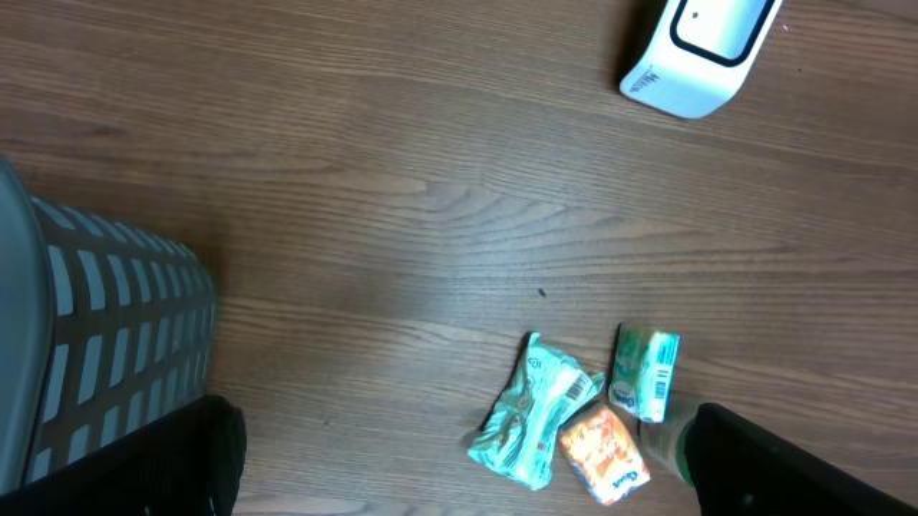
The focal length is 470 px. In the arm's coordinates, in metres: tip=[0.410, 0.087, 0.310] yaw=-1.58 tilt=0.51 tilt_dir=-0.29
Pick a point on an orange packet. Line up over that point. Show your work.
Orange packet: pixel (597, 445)
Going straight down, the gripper lands at: (403, 307)
Offset right in the picture ≈ 0.169 m
Offset up in the picture ≈ -0.117 m
Picture right, in the arm's axes = (cos(yaw), sin(yaw)) = (cos(-1.58), sin(-1.58)) = (-0.009, -1.000)
Picture up, in the arm's axes = (-sin(yaw), cos(yaw)) = (1.000, -0.009)
Move = offset right × picture right + offset up × picture up = 0.169 × (-0.009, -1.000) + (-0.117) × (1.000, -0.009) = (-0.119, -0.168) m
Goal = tip + move = (0.410, 0.087) + (-0.119, -0.168) = (0.291, -0.081) m
Length of the move = √((-0.119)² + (-0.168)²) = 0.206 m
Lined up before moving (within 0.02 m)? 0.206 ≥ 0.02, so no
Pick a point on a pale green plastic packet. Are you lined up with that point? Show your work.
Pale green plastic packet: pixel (552, 386)
Going straight down, the gripper lands at: (403, 307)
Offset right in the picture ≈ 0.127 m
Offset up in the picture ≈ -0.065 m
Picture right, in the arm's axes = (cos(yaw), sin(yaw)) = (cos(-1.58), sin(-1.58)) = (-0.009, -1.000)
Picture up, in the arm's axes = (-sin(yaw), cos(yaw)) = (1.000, -0.009)
Move = offset right × picture right + offset up × picture up = 0.127 × (-0.009, -1.000) + (-0.065) × (1.000, -0.009) = (-0.066, -0.126) m
Goal = tip + move = (0.410, 0.087) + (-0.066, -0.126) = (0.344, -0.039) m
Length of the move = √((-0.066)² + (-0.126)²) = 0.142 m
Lined up (within 0.02 m)? 0.142 ≥ 0.02, so no
